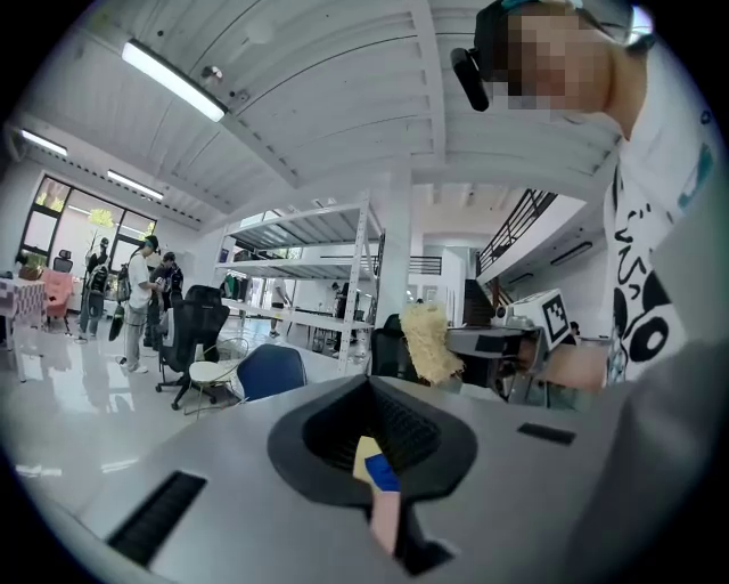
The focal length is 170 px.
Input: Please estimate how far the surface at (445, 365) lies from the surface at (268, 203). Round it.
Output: ~11ft
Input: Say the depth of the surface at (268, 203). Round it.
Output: Roughly 8ft.
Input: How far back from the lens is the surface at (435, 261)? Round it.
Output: Roughly 23ft.
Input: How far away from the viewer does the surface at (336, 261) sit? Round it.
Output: Estimated at 4ft.
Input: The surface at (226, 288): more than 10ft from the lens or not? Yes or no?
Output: Yes.
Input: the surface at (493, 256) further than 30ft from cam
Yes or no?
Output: No.
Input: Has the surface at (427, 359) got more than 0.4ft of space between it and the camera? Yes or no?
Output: Yes.
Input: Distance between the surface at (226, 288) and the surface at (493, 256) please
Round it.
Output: Best guess: 28ft.
